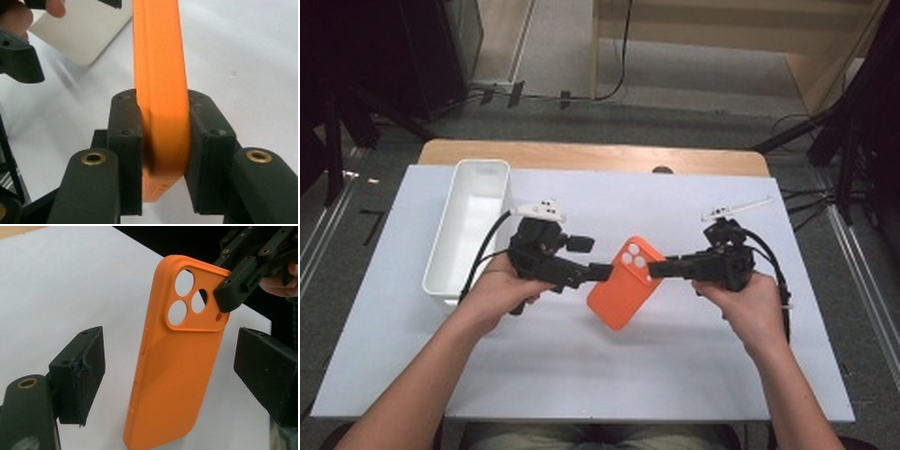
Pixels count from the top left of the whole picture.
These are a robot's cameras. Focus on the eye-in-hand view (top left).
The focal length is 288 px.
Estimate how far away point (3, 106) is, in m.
0.459
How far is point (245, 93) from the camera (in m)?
0.240
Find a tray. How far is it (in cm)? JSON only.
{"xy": [89, 35], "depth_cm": 33.9}
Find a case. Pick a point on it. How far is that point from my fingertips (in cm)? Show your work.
Where the fingertips would meet: at (161, 142), depth ≈ 11.2 cm
Case: at (162, 86), depth ≈ 10.1 cm
Ahead = object depth - fingertip depth = 10.1 - 11.2 = -1.1 cm
Right of the fingertips ≈ -0.1 cm
Down from the fingertips ≈ -2.0 cm
Distance = √(ahead² + right² + down²) = √((-1.1)² + (-0.1)² + (-2.0)²) = 2.3 cm
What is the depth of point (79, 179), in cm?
6.8
